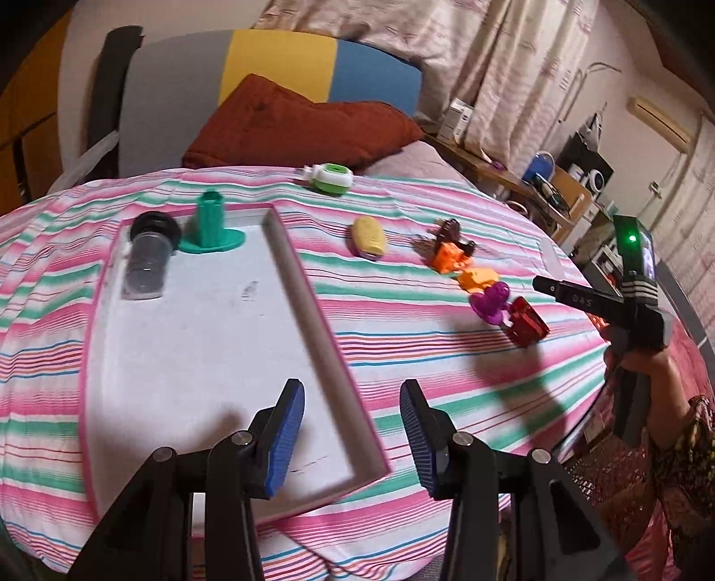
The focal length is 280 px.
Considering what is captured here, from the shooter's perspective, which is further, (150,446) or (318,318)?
(318,318)

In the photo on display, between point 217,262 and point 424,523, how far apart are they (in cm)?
29.0

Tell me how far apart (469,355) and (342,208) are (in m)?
0.270

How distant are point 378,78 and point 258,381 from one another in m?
1.082

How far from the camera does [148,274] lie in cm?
17.9

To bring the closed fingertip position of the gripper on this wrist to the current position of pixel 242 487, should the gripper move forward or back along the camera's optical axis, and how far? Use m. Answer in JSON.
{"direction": "back", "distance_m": 0.074}

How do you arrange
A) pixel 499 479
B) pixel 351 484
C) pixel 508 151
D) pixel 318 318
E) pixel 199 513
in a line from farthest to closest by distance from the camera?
pixel 508 151 > pixel 318 318 > pixel 351 484 > pixel 199 513 > pixel 499 479

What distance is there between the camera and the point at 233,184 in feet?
1.188

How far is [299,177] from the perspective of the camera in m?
0.420

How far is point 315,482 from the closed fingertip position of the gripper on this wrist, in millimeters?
81

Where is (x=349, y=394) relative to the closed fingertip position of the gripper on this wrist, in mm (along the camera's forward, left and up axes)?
(48, 2, -20)

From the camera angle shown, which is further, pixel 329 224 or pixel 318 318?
pixel 329 224

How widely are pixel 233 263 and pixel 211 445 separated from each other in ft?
0.573

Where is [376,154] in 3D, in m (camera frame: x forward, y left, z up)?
(0.583, -0.058, 0.379)

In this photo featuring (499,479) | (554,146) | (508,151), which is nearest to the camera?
(499,479)

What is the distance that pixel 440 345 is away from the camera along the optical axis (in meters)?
0.262

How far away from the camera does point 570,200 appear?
154.0cm

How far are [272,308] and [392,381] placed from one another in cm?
11.9

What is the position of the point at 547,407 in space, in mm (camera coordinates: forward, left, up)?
(246, -227, -111)

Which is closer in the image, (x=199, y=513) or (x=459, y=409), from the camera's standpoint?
(x=199, y=513)

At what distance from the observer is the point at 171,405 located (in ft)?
0.502

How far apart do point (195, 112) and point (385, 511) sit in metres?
1.066

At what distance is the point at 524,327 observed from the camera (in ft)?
0.971

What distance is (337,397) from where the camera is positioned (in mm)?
190

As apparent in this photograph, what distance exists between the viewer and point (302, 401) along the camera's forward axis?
11.3cm

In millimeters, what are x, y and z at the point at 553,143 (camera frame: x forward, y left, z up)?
(1411, -1577, 1322)

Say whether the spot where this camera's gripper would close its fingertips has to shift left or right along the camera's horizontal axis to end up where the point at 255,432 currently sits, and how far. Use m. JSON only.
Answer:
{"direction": "left", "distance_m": 0.032}
